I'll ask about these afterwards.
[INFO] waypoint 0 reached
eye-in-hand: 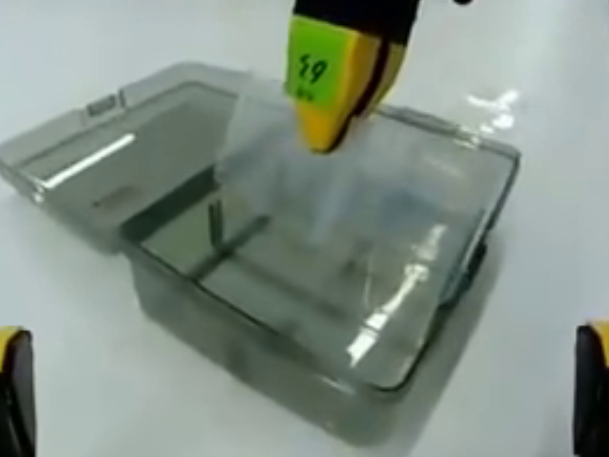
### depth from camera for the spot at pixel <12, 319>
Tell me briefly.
Depth: 18.8cm.

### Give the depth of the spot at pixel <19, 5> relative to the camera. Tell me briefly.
Around 52.0cm.

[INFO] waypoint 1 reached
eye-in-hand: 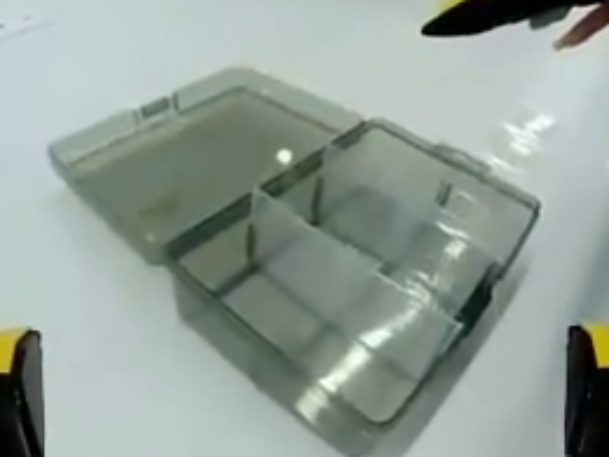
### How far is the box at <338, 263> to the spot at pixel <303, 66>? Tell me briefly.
Approximately 26.0cm.

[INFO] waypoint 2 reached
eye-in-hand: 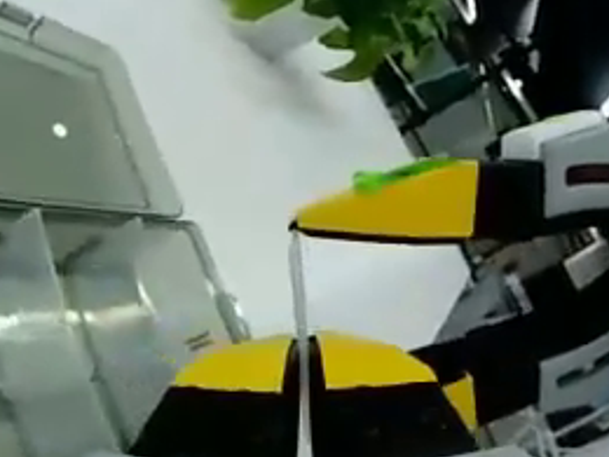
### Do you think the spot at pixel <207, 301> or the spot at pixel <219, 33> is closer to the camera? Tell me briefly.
The spot at pixel <207, 301>, I think.

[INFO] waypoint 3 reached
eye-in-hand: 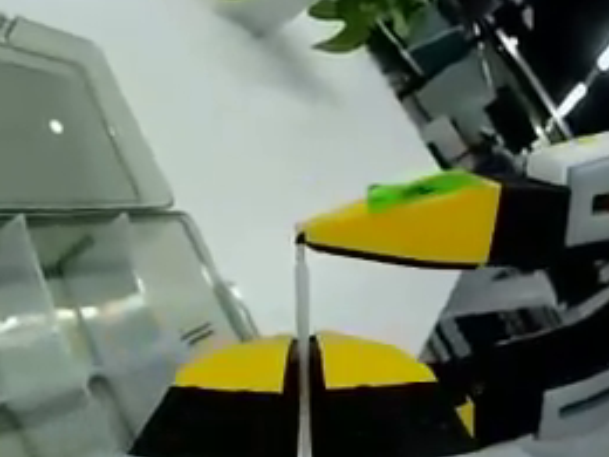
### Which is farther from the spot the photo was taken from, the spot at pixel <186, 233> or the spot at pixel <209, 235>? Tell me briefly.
The spot at pixel <209, 235> is more distant.

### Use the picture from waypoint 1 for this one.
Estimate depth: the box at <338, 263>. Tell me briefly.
Maybe 22.3cm.

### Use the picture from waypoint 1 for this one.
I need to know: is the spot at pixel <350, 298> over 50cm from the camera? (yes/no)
No.

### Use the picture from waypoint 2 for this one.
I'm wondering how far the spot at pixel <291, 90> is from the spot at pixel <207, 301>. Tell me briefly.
54.4cm or so.

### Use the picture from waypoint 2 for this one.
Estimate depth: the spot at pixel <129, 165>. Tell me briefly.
I'd estimate 25.2cm.

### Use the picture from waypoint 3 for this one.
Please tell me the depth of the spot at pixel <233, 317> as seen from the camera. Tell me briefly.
Roughly 23.6cm from the viewpoint.

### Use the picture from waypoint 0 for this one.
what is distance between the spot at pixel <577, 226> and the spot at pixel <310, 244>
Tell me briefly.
16.1cm or so.

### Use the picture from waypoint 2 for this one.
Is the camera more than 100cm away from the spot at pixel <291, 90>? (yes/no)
No.

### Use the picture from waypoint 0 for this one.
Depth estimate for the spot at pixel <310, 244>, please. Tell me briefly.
24.3cm, roughly.

